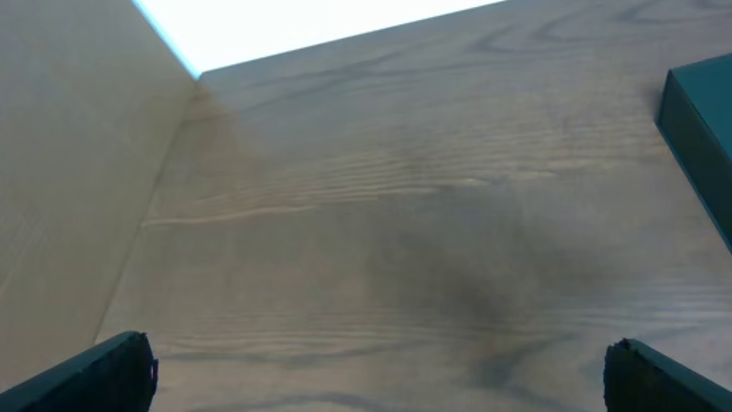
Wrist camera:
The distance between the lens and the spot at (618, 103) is 543 mm.
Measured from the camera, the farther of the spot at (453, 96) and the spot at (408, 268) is the spot at (453, 96).
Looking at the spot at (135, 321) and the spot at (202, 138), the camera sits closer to the spot at (135, 321).
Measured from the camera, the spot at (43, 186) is 574 mm away.
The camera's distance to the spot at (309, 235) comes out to 589 mm.
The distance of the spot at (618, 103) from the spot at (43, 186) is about 704 mm.
